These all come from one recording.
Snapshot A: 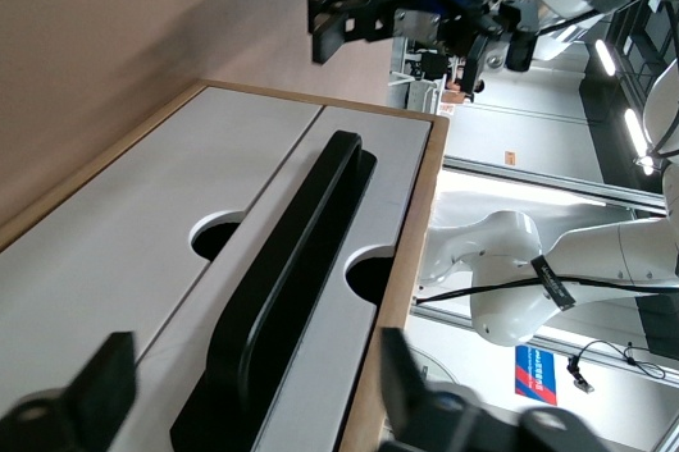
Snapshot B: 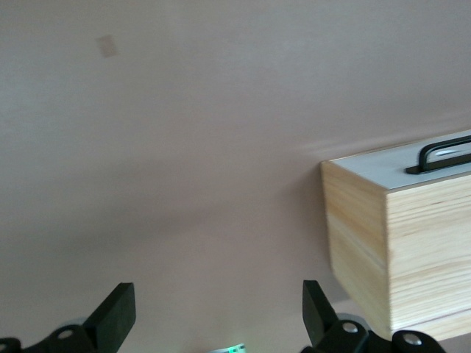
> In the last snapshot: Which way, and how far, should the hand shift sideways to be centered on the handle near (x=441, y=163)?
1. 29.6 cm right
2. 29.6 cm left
1.
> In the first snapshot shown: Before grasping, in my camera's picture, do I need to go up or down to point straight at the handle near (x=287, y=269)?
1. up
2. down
1.
